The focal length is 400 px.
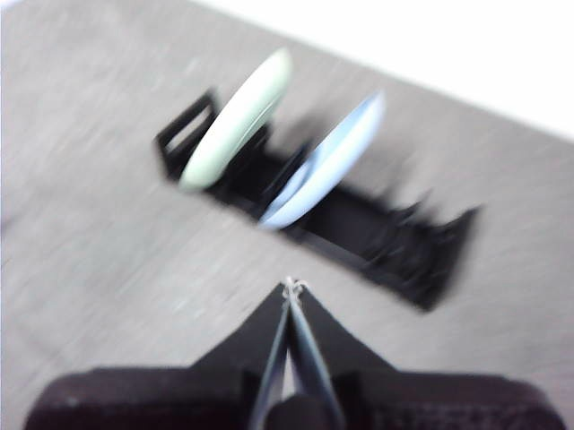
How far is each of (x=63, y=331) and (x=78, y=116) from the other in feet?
1.176

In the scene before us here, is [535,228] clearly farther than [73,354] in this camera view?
Yes

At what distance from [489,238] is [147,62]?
0.635m

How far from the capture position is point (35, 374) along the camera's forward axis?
0.420 metres

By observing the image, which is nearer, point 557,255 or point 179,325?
point 179,325

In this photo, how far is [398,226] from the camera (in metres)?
0.513

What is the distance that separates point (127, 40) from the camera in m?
0.761

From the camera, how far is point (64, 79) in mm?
693

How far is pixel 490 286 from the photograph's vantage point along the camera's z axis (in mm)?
503

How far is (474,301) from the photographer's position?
491mm

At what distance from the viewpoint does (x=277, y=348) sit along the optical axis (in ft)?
0.325

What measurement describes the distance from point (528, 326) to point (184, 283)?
409 mm

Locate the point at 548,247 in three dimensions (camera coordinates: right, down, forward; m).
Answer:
(0.337, 0.045, 0.539)

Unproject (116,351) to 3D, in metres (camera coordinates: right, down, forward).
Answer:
(-0.192, 0.149, 0.438)

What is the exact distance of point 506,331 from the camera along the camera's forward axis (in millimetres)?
470

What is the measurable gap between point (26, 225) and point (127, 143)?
178 mm

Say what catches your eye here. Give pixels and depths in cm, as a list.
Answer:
- rack (358, 228): 53.7 cm

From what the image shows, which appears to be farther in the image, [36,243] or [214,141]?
[36,243]
